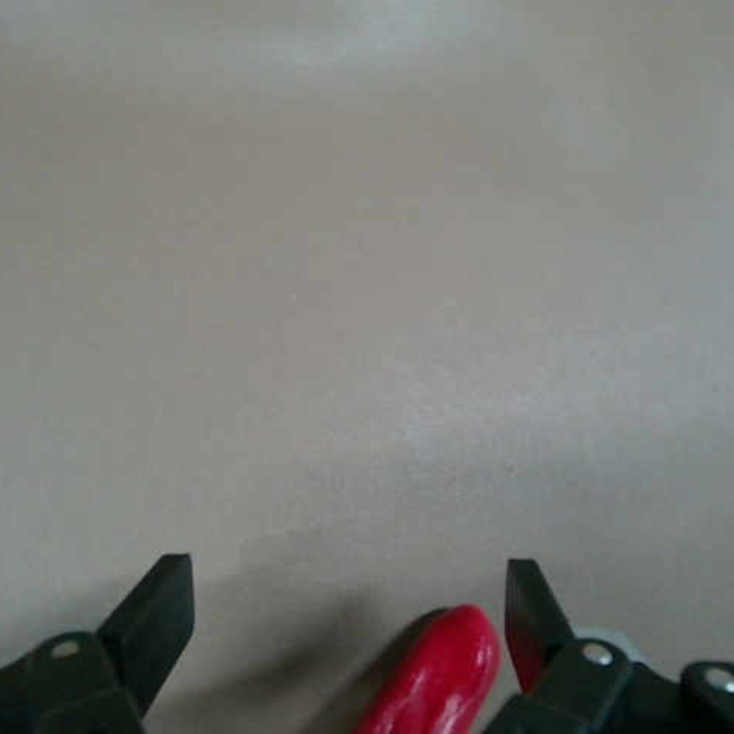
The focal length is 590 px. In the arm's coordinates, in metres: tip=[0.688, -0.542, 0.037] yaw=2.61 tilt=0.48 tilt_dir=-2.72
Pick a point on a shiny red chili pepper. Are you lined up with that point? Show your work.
Shiny red chili pepper: pixel (438, 676)
Going straight down, the gripper lands at: (325, 590)
Offset right in the image ≈ 0.031 m
Offset up in the image ≈ -0.025 m
Image right, in the arm's axes = (cos(yaw), sin(yaw)) = (cos(2.61), sin(2.61)) = (-0.862, 0.507)
Image up, in the arm's axes = (-sin(yaw), cos(yaw)) = (-0.507, -0.862)
Move = offset right · image right + offset up · image up = 0.031 · (-0.862, 0.507) + (-0.025) · (-0.507, -0.862) = (-0.014, 0.037) m
Goal = tip + move = (0.688, -0.542) + (-0.014, 0.037) = (0.674, -0.505) m
Distance to move = √((-0.014)² + 0.037²) = 0.040 m
Lined up (within 0.02 m)? 0.040 ≥ 0.02, so no
